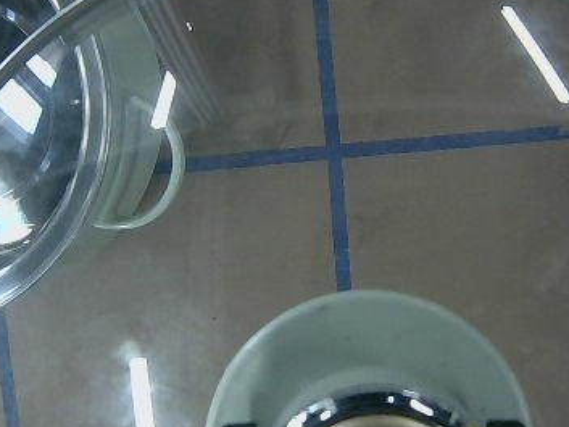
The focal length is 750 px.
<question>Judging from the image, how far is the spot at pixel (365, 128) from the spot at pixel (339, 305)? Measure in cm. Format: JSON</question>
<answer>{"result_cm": 33.7}</answer>
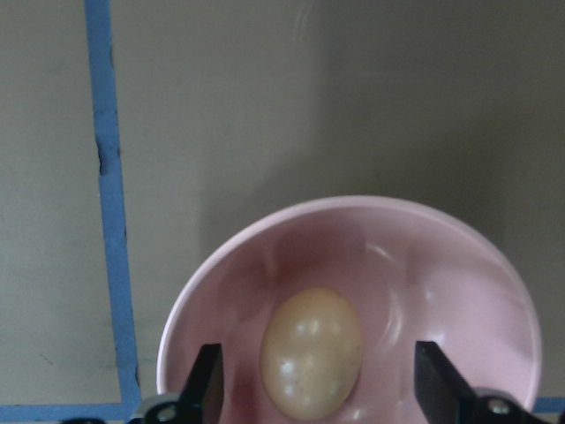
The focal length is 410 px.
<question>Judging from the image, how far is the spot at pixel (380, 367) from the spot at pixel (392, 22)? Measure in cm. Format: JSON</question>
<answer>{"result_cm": 15.2}</answer>
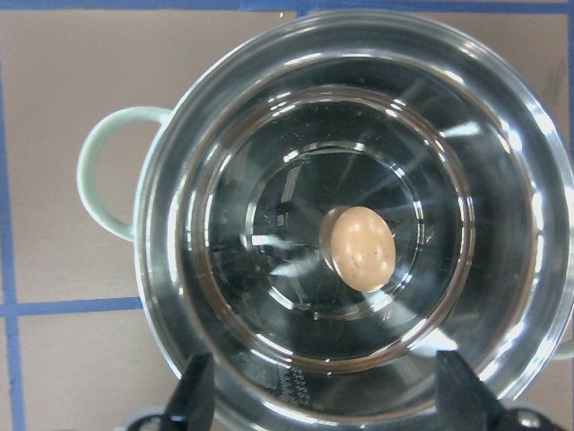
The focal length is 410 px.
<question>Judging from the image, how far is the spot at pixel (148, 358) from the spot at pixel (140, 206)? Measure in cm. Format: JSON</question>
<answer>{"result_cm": 17.7}</answer>
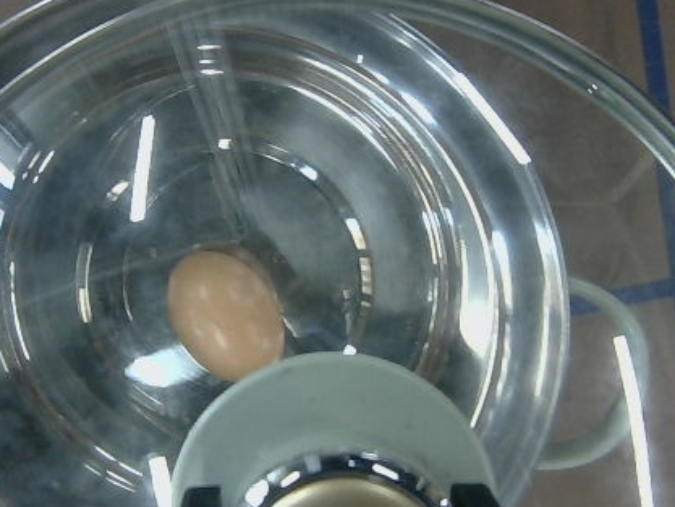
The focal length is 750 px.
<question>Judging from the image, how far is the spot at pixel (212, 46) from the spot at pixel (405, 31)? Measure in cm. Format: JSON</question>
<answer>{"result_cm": 5.3}</answer>
